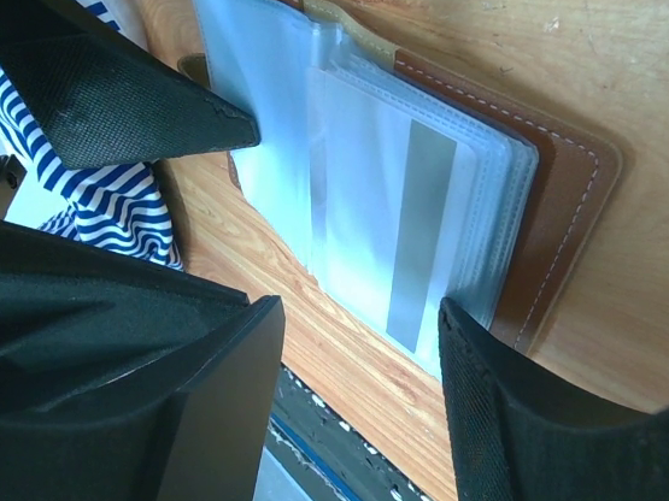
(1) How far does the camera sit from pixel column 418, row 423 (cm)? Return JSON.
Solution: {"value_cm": 20.7}
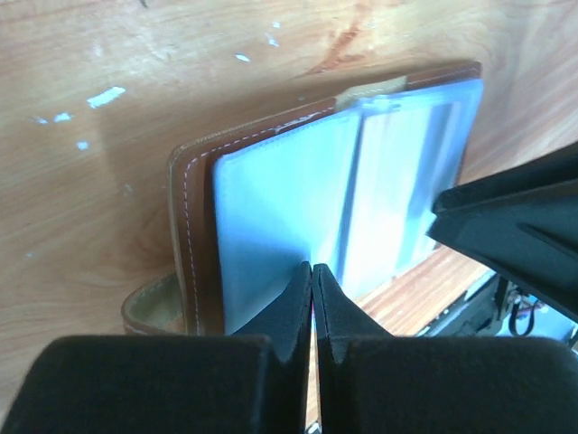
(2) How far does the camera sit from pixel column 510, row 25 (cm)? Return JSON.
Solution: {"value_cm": 18.3}
